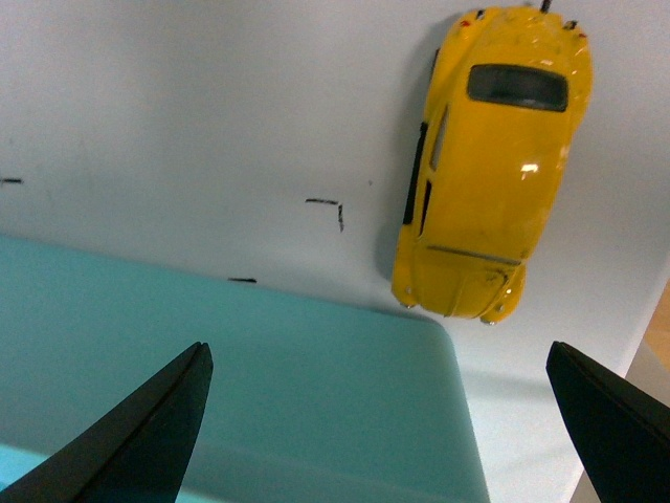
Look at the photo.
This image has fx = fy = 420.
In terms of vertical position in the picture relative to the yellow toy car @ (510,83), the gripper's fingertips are further down.
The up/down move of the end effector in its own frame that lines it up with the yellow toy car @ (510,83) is 55 mm up.
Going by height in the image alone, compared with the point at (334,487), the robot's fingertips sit higher.
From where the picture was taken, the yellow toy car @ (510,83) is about 108 mm away.
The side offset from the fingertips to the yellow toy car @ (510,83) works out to 37 mm to the right.
